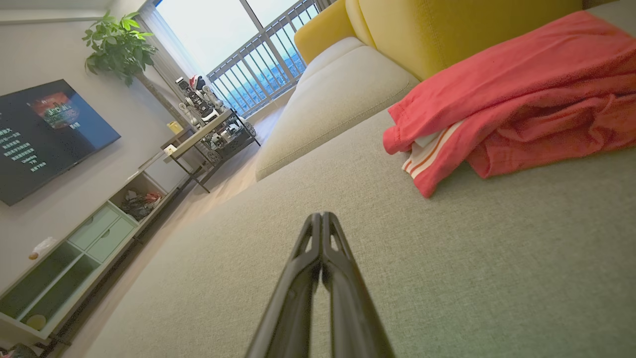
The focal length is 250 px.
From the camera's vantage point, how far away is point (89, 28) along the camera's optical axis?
9.368ft

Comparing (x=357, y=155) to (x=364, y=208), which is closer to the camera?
(x=364, y=208)

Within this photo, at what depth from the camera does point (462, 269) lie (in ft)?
0.556

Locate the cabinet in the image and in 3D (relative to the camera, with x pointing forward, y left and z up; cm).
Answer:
(74, 258), at (171.7, 177.5, -43.2)

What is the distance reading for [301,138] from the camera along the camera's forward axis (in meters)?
0.717

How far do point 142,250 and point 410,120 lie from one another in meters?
2.509

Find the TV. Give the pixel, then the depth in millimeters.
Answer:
[45, 134], 2040 millimeters

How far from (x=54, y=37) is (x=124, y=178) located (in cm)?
176.0

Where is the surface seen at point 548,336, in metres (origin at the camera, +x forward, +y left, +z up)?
(0.124, -0.122, -0.073)

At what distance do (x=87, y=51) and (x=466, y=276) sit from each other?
13.826 ft

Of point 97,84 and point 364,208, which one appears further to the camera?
point 97,84

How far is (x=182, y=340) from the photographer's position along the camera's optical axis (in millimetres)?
283

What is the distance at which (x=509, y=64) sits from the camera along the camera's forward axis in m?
0.197

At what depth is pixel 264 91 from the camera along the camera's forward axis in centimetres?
393.6

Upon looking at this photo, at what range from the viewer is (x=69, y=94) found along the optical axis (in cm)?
234.1

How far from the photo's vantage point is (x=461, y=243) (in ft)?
0.595

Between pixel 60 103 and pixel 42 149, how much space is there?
22.38 inches

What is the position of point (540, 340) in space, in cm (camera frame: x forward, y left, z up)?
(12.5, -11.9, -7.6)
